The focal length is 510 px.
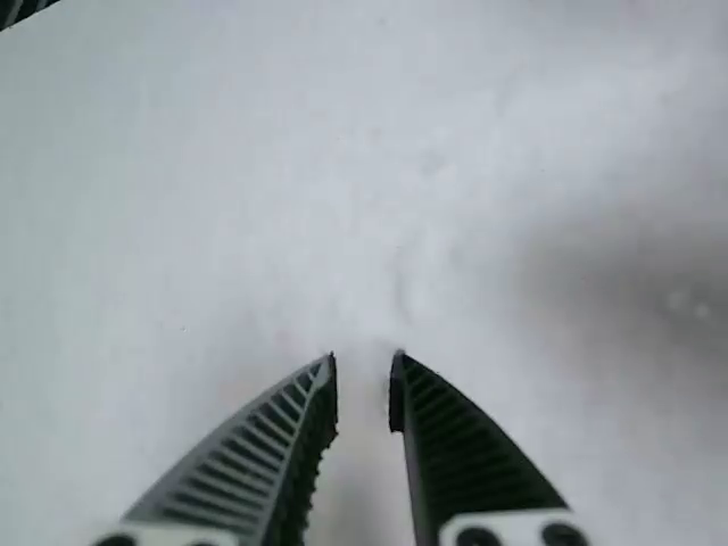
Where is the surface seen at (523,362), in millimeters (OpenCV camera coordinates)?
(46, 26, 149)

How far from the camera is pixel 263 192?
22.3cm

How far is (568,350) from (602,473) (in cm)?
3.2

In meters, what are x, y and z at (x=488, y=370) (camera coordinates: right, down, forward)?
(0.037, 0.029, 0.152)

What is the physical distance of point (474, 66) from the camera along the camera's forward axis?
0.650ft

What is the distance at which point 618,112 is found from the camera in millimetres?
165

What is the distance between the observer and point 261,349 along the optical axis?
19.2 centimetres

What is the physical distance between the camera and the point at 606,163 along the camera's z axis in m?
0.161

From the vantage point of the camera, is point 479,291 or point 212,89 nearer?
point 479,291

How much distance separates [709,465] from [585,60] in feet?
0.431

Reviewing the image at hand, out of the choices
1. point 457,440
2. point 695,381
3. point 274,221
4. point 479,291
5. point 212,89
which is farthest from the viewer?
point 212,89

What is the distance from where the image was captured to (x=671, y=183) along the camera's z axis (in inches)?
5.90

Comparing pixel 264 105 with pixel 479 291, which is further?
pixel 264 105

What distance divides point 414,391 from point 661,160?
0.342 ft

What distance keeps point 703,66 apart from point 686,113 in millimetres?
18

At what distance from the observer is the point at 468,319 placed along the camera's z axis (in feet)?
0.529

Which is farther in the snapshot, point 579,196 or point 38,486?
point 38,486

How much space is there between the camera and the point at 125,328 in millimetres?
228

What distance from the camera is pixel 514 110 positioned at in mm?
183

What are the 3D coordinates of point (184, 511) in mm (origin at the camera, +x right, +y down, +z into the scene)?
(-29, 38, 83)

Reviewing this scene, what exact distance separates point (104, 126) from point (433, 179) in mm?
220

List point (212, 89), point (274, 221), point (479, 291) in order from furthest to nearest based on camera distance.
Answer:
point (212, 89) > point (274, 221) > point (479, 291)

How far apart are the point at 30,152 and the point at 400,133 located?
0.266m
